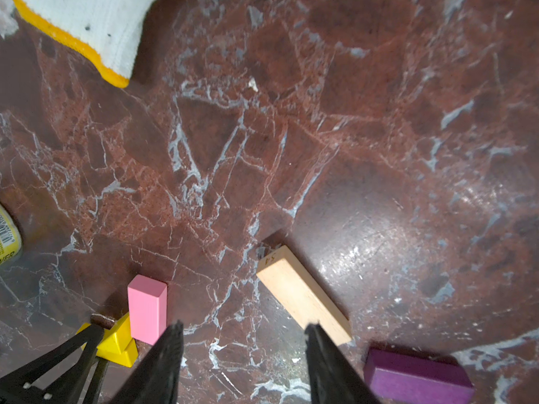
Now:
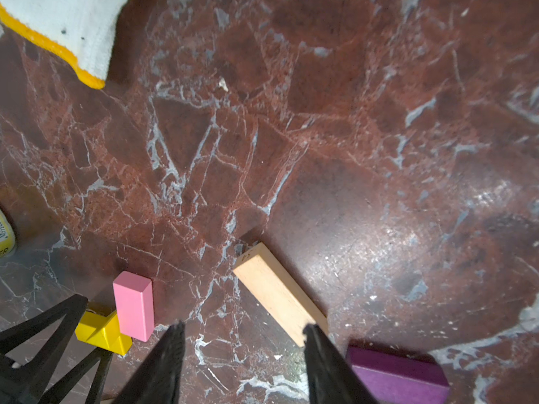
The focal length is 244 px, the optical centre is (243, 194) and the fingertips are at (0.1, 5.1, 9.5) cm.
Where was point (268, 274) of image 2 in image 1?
[292, 277]
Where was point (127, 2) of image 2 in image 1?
out of view
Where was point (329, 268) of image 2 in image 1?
[353, 271]
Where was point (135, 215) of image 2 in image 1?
[152, 218]
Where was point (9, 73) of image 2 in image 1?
[22, 70]
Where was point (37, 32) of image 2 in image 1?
[58, 28]
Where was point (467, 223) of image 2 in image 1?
[498, 225]
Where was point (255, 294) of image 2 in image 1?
[278, 298]
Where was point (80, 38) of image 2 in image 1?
[106, 35]
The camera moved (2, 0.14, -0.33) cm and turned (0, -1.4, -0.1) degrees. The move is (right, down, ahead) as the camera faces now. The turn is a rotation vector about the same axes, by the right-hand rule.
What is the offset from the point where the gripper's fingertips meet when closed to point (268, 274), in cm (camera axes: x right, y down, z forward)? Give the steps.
Same point in image 1: (292, 277)
Lens distortion: small
With the camera's turn undone = (292, 277) rotated by (0, 1.4, 0.1) degrees = (298, 278)
Parallax in x = 298 − 268 = 30 px
Pixels from centre = 298 − 243 = 55 px
Depth = (focal length × move right − pixels from centre × move ahead) ÷ parallax = (244 × 2 − 55 × (-0.33)) ÷ 30 = (488 − (-18.15)) ÷ 30 = 506.15 ÷ 30 = 16.9 cm
Right of the camera ≈ 1.7 cm
Down from the camera ≈ 5.2 cm
From the fingertips = (right, down, depth) − fingertips = (1.7, 5.2, 16.9) − (0.1, 5.1, 9.5) = (1.6, 0.1, 7.4) cm
Would the fingertips close on that exact spot? no
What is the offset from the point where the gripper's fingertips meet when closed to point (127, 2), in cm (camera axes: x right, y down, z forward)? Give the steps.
Same point in image 1: out of view, so can't triangulate
Estimated depth ≈ 13.3 cm
Right of the camera ≈ -6.3 cm
Down from the camera ≈ -9.8 cm
From the fingertips = (right, down, depth) − fingertips = (-6.3, -9.8, 13.3) − (0.1, 5.1, 9.5) = (-6.4, -14.9, 3.8) cm
Would the fingertips close on that exact spot? no
